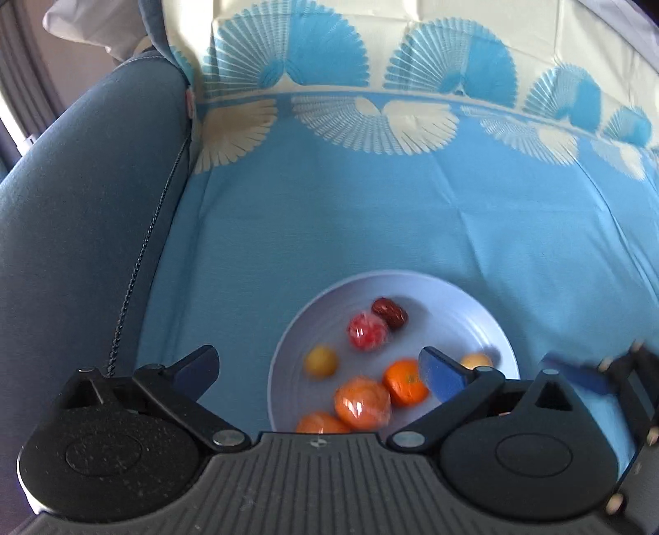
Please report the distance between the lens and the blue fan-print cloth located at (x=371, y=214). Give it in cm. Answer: 32.2 cm or so.
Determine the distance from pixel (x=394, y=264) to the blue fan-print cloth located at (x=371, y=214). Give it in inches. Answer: Roughly 2.6 in.
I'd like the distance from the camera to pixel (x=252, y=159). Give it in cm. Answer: 38.0 cm.
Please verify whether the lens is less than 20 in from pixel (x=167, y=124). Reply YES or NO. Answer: YES
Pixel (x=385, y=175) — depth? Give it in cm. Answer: Around 35.6 cm.
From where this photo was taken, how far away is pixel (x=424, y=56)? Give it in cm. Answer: Roughly 38.0 cm from the viewpoint.
